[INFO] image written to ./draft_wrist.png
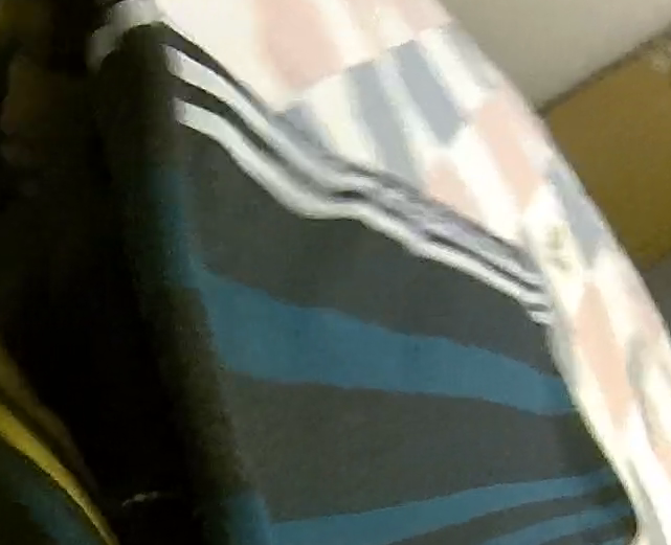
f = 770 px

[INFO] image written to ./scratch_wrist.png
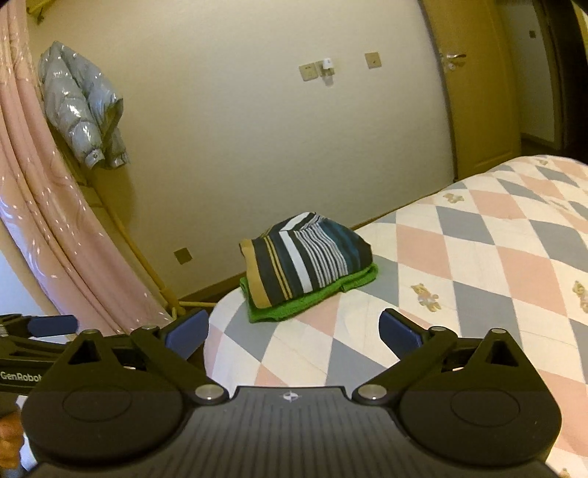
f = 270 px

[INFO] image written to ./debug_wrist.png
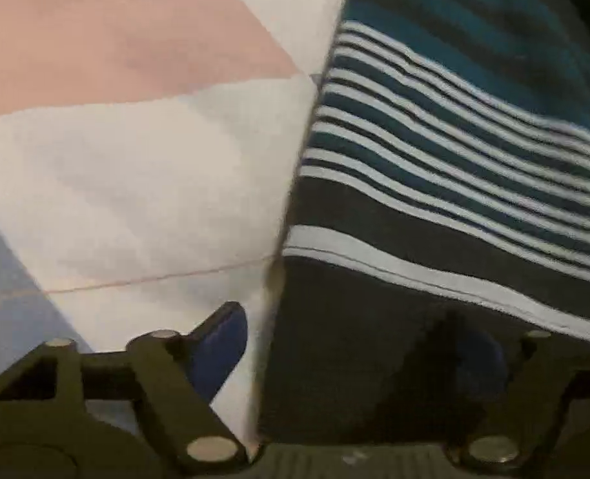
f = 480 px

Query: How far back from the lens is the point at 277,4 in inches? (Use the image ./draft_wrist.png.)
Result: I'd estimate 19.1 in.
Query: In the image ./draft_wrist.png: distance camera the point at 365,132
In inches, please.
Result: 20.6 in.
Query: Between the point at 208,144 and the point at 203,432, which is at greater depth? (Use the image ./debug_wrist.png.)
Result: I think the point at 208,144.
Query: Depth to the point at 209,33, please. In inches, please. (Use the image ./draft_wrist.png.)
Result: 14.1 in from the camera.
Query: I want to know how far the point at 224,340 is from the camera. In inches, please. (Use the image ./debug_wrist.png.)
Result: Maybe 4.5 in.
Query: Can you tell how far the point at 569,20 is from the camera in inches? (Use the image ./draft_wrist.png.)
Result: Maybe 88.4 in.
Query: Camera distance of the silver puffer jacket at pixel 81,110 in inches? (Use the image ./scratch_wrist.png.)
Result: The depth is 28.3 in.
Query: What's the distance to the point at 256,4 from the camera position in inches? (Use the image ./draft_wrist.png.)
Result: Roughly 17.5 in from the viewpoint.
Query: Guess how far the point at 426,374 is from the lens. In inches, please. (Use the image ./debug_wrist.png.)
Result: It's about 5.6 in away.
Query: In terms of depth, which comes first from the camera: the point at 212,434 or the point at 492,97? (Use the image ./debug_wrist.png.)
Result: Should be the point at 212,434.
